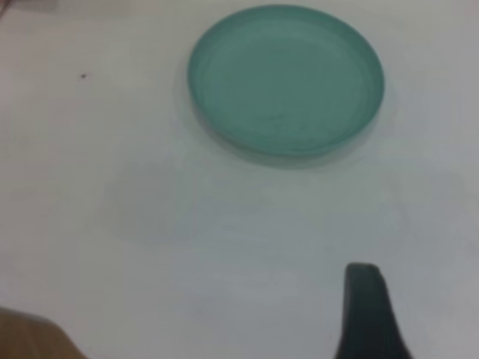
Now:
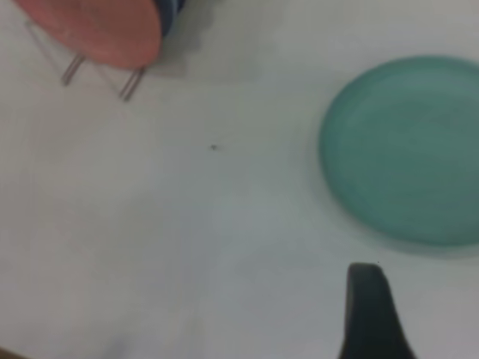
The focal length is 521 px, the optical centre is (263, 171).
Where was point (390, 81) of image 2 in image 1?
[252, 27]
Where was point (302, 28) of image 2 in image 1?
out of view
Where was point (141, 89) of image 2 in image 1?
[6, 20]
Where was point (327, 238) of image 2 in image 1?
[195, 153]
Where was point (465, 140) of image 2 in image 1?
[314, 77]
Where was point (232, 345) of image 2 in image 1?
[100, 245]
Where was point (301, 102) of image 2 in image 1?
[172, 41]
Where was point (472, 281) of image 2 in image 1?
[318, 184]
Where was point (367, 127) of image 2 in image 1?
[233, 63]
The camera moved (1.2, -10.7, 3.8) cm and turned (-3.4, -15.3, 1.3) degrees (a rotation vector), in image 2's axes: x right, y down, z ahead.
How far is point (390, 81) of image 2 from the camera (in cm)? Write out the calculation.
Same point in image 1: (252, 27)
Lens distortion: small
Corrected for the turn = (252, 27) rotated by (3.4, 15.3, -1.3) degrees = (391, -13)
Parallax in y = -13 - 81 = -94 px
Pixels from centre = -13 - 171 = -184 px
Depth = (focal length * move down - pixels from centre * move ahead) / parallax = (521 * (-10.7) - (-184) * 3.8) / (-94) = (-5574.7 - (-699.2)) / (-94) = -4875.5 / (-94) = 51.9 cm
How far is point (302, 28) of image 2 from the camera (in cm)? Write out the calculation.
Same point in image 1: out of view, so can't triangulate
Estimated depth ≈ 59.3 cm
